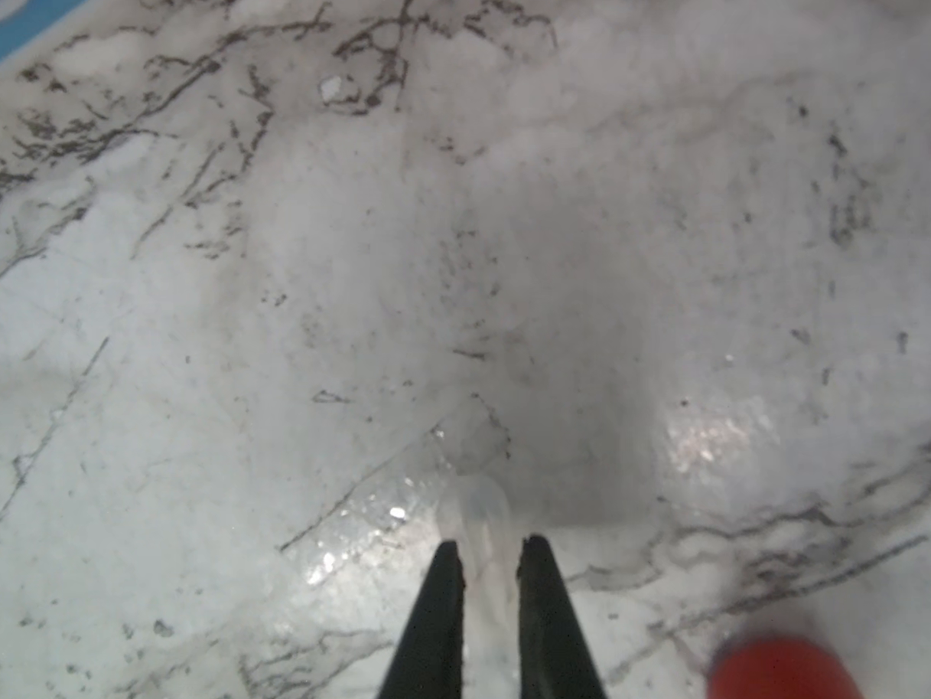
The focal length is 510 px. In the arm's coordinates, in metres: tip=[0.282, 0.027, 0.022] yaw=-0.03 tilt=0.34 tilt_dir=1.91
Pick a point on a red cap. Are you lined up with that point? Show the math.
Red cap: pixel (795, 698)
Spot straight below the gripper: (484, 530)
Gap right in the picture ≈ 0.057 m
Gap up in the picture ≈ -0.019 m
Picture right, in the arm's axes = (cos(yaw), sin(yaw)) = (cos(-0.03), sin(-0.03)) = (1.000, -0.030)
Picture up, in the arm's axes = (-sin(yaw), cos(yaw)) = (0.030, 1.000)
Move = gap right · picture right + gap up · picture up = 0.057 · (1.000, -0.030) + (-0.019) · (0.030, 1.000) = (0.056, -0.021) m
Goal = tip + move = (0.282, 0.027) + (0.056, -0.021) = (0.338, 0.006) m
Length of the move = √(0.056² + (-0.021)²) = 0.060 m
Lined up (within 0.02 m)? 0.060 ≥ 0.02, so no
